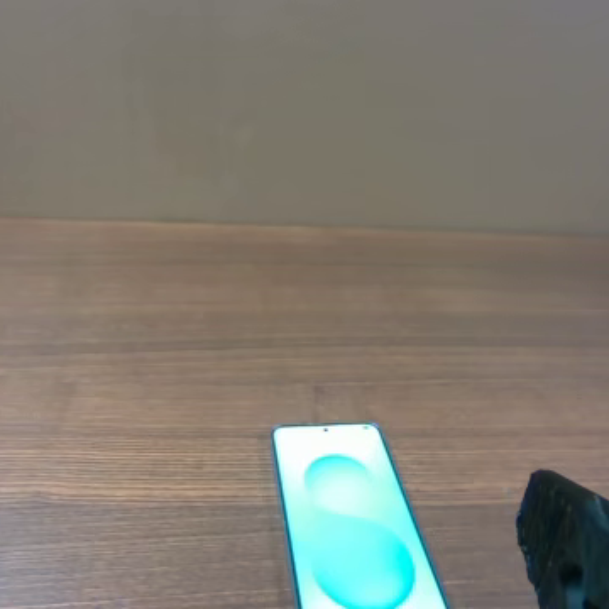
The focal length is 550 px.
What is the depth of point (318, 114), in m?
0.579
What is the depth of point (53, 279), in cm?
49.6
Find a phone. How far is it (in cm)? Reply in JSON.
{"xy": [361, 559], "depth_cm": 27.1}
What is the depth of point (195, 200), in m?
0.623
